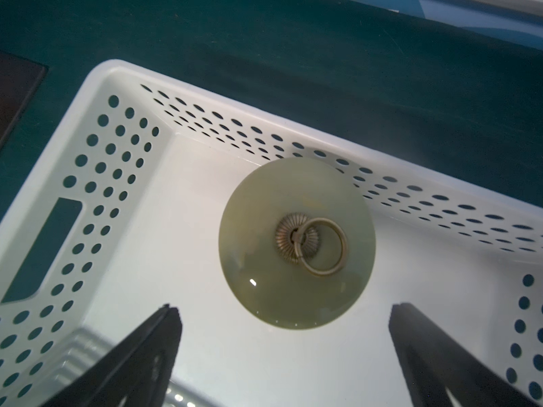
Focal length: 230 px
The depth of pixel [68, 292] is 7.1 inches.
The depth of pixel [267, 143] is 6.3 inches.
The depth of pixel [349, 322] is 7.3 inches.
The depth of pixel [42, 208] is 5.7 inches.
